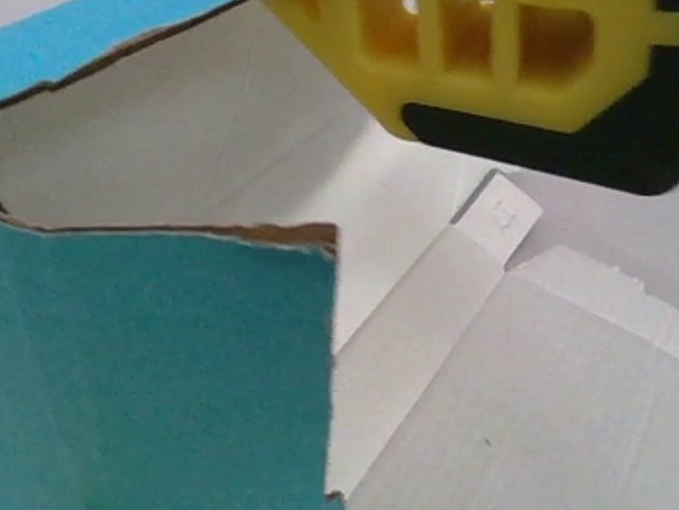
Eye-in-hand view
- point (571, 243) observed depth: 0.298 metres
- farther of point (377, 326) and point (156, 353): Point (377, 326)
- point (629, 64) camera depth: 0.086 metres
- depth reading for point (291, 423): 0.076 metres
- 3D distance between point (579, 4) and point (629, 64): 0.009 metres
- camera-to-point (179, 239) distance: 0.065 metres
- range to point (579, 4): 0.087 metres
